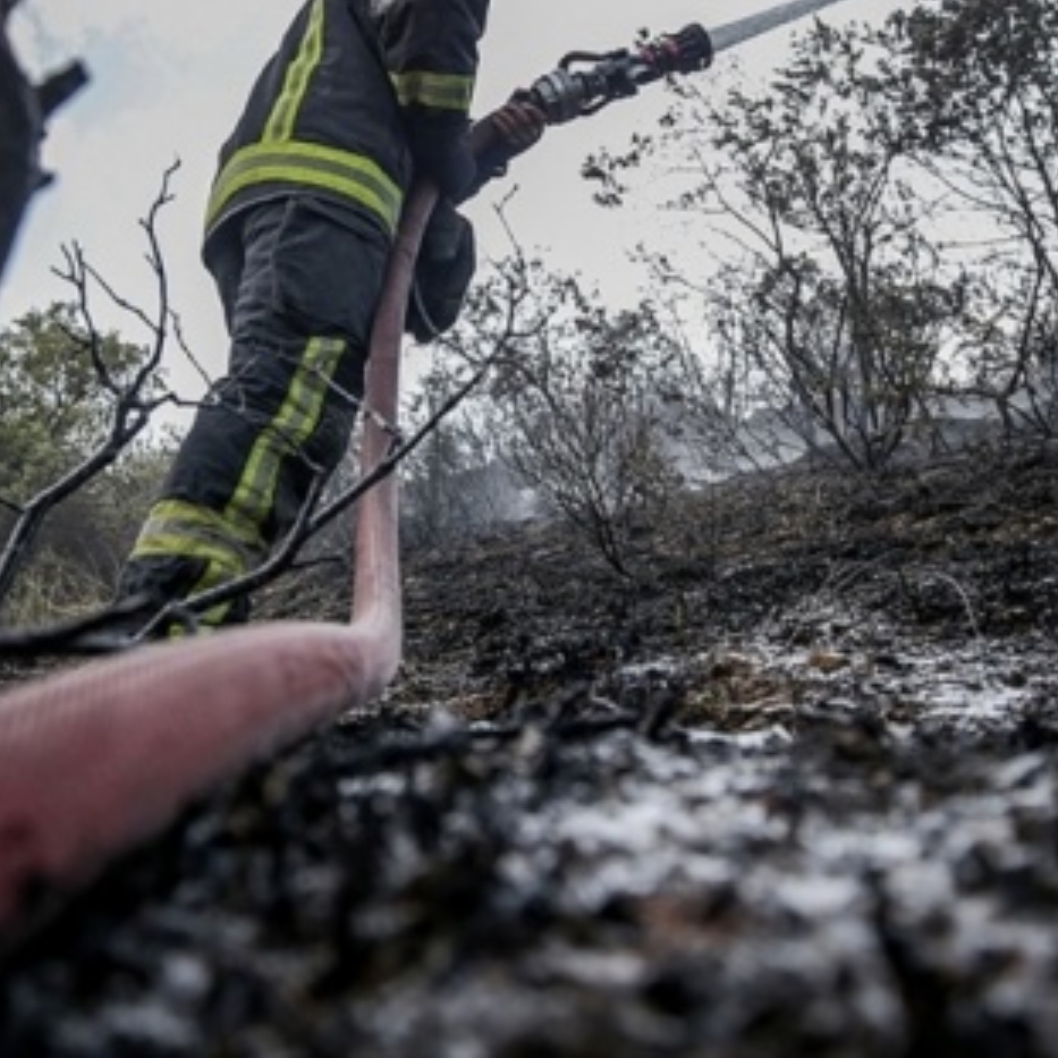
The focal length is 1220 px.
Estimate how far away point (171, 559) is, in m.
2.134
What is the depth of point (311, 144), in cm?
262.7
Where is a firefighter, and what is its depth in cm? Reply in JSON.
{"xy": [331, 233], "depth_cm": 254.0}
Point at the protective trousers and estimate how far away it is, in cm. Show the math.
Location: (267, 396)
Edge pixels: (182, 597), (335, 209)
Size in pixels = √((335 - 182)² + (597 - 209)²) = 417 px
Real size ≈ 81.2 cm
Depth = focal length · real size / size in pixels = 1220 · 81.2 / 417 = 237.6 cm
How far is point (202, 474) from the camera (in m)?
2.233
